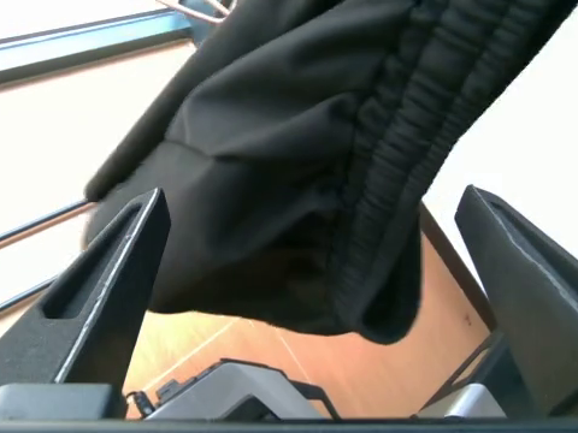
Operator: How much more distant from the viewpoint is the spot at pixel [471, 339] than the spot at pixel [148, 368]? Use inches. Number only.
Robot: 21.3
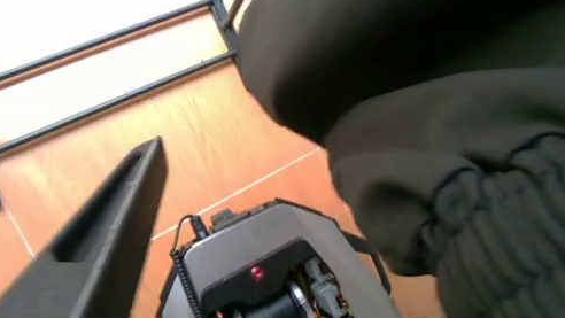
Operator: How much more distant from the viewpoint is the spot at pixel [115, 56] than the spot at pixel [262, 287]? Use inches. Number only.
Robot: 6.5
